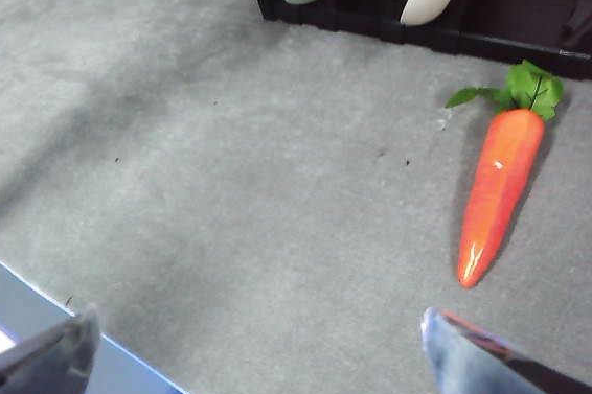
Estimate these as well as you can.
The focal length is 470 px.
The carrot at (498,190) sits 13.3 inches from the camera.
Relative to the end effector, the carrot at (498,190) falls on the right.
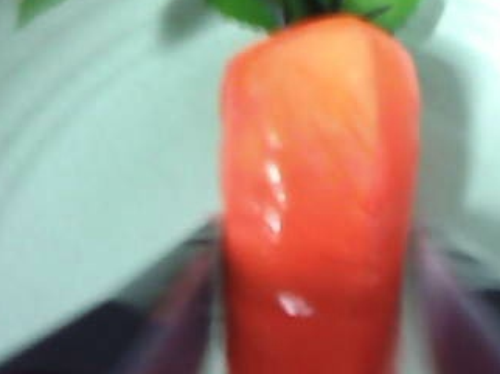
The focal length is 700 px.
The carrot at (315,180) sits 4.6 inches from the camera.
